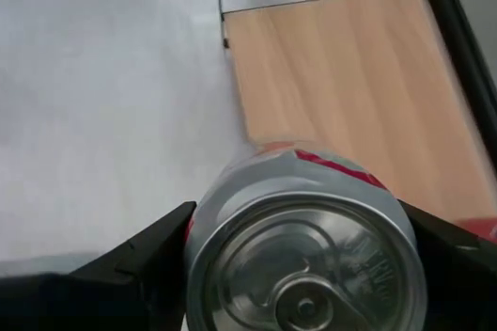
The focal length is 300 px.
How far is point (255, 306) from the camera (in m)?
0.075
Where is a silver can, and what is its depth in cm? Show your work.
Pixel: (304, 268)
Edges: (187, 240), (414, 240)
Span in the image = 414 − 187 = 227 px
Physical span ≈ 5.7 cm
Distance from the camera = focal length × physical span ÷ span in the image = 300 × 5.7 ÷ 227 = 7.5 cm
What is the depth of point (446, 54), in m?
0.344
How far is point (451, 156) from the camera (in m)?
0.272
